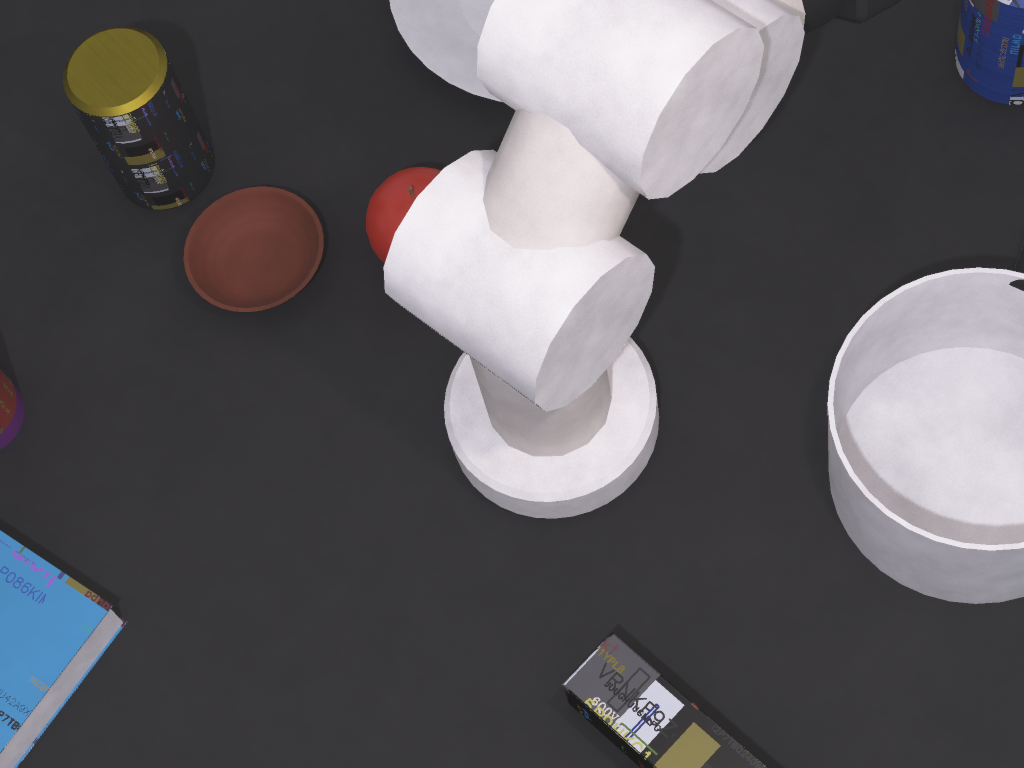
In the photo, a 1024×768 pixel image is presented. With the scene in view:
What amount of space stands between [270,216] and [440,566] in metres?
0.27

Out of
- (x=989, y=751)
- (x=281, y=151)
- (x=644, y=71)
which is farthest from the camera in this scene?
(x=281, y=151)

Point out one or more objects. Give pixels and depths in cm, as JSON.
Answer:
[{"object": "bowl", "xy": [253, 249], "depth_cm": 130.5}]

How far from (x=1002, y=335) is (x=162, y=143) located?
1.740 feet

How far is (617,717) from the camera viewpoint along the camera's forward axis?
1109 millimetres

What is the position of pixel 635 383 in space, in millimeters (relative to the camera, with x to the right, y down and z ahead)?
(74, 0, 1197)

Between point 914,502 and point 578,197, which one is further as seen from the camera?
point 914,502

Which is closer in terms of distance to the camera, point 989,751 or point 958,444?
point 989,751

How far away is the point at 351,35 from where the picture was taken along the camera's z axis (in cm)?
137.2

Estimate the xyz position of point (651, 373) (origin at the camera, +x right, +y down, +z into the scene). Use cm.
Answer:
(8.4, -0.6, 120.3)

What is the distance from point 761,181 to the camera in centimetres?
128.6

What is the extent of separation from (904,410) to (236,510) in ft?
1.34

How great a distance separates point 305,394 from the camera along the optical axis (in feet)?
4.13

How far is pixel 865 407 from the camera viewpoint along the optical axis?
1207 mm

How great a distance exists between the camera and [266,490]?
4.054 ft

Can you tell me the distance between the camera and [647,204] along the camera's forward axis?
1288 mm

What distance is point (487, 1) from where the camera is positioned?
4.481 ft

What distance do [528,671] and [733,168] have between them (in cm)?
35.6
